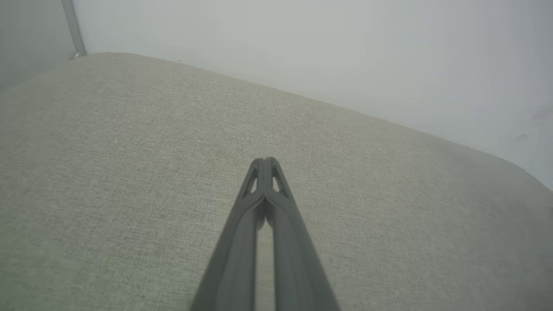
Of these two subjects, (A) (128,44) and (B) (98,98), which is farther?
(A) (128,44)

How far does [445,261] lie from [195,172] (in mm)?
286

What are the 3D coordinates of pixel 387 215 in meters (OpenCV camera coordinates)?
(0.131, 0.079, 0.246)

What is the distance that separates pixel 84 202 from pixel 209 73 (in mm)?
327

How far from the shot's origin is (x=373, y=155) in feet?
1.085

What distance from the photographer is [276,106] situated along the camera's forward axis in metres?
0.377

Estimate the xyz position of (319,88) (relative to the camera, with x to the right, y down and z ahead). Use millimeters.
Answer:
(128, -173, 612)

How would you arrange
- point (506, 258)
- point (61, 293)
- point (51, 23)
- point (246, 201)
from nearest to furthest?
point (246, 201)
point (61, 293)
point (506, 258)
point (51, 23)

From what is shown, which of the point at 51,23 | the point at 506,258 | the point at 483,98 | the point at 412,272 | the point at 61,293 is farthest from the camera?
the point at 483,98

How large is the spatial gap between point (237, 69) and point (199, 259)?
534 millimetres

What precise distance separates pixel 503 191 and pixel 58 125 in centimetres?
67.1

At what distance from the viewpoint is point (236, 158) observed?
0.252 m

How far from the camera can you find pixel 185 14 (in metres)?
0.520

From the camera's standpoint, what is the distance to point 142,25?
1.782ft

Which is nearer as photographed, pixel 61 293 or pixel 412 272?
pixel 61 293

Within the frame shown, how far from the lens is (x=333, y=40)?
1.745 feet

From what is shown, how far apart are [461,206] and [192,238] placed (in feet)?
1.158

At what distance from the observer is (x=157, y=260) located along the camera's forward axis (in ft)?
0.516

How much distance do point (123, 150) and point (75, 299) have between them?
0.136 meters

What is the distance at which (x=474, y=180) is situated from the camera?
35.6 cm

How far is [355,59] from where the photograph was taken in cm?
55.6

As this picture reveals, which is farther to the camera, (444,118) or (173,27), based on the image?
(444,118)

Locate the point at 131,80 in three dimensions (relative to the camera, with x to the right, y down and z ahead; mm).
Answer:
(-224, -105, 327)
